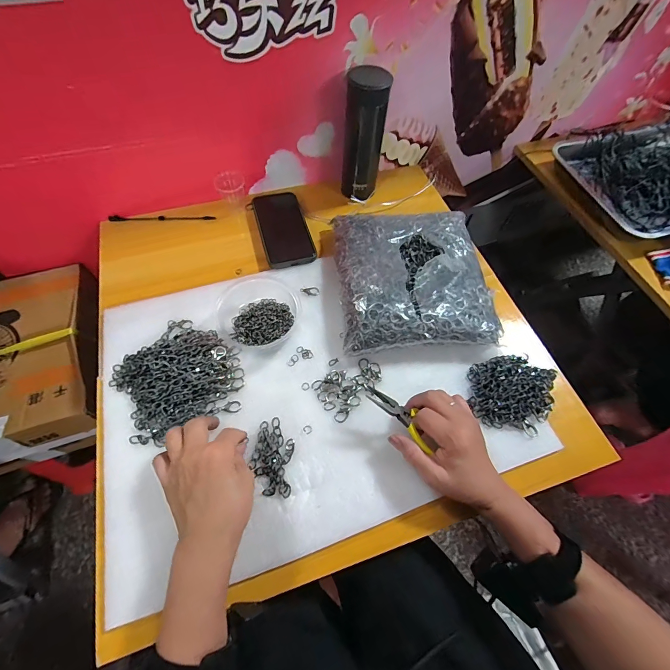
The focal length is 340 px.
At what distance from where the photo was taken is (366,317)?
45.1cm

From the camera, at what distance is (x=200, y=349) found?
18.02 inches

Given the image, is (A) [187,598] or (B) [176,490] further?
(B) [176,490]

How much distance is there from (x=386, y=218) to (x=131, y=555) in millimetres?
560

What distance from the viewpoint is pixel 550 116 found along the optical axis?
0.70 metres

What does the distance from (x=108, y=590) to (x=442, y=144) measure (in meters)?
0.85

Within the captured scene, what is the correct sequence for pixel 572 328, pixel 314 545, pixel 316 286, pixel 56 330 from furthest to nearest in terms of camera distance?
pixel 572 328 → pixel 56 330 → pixel 316 286 → pixel 314 545

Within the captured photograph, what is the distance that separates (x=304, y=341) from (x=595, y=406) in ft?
2.85

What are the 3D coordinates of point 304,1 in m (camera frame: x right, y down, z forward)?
(-0.039, -0.433, 0.439)

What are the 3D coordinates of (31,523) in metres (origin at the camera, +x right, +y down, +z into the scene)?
(-0.743, 0.461, 0.829)

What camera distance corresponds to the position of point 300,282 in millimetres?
534

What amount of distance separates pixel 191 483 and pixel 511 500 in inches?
12.94

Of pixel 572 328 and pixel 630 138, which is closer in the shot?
pixel 630 138

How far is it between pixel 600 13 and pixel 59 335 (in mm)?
1081

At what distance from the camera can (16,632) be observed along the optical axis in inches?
29.11

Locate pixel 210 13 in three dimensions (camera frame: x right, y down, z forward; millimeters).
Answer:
(-154, -399, 421)

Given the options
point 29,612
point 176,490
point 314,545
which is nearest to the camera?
point 176,490

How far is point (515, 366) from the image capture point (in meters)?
0.46

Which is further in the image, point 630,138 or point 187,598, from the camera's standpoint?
point 630,138

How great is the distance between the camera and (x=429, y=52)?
0.54m

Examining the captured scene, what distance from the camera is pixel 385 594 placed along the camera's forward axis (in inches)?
15.63

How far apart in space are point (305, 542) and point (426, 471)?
154mm

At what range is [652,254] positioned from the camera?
0.57 meters
